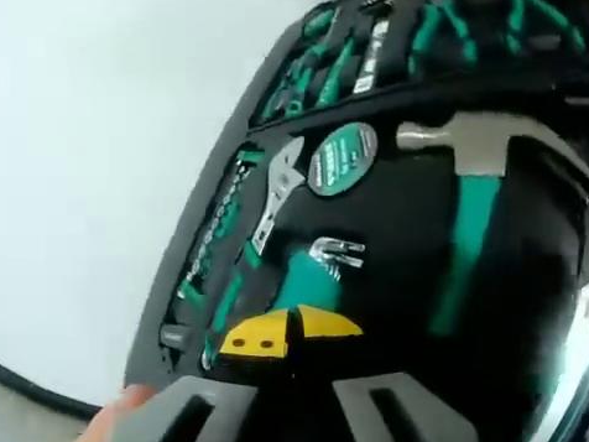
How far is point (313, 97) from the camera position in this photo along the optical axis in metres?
0.230

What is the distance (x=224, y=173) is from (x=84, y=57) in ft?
1.467

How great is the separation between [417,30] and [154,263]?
0.605 metres

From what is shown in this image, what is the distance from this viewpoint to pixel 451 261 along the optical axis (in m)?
0.089

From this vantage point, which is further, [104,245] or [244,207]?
[104,245]

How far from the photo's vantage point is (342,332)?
0.289ft

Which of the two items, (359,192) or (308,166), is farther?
(308,166)

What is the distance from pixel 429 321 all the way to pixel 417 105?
0.114 metres

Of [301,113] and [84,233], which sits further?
[84,233]

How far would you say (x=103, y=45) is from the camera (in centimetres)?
34.8

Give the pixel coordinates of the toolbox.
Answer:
[532, 208]

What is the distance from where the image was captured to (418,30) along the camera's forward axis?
0.503 feet

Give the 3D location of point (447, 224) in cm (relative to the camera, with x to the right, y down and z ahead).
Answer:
(6.3, 0.3, 9.6)

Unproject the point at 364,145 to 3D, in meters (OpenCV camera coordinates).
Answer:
(0.042, -0.044, 0.147)

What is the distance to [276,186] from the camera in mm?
204

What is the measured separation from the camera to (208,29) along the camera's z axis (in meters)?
0.478

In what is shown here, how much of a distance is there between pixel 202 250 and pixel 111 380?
1.914 ft

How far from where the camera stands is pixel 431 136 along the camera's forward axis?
4.59 inches
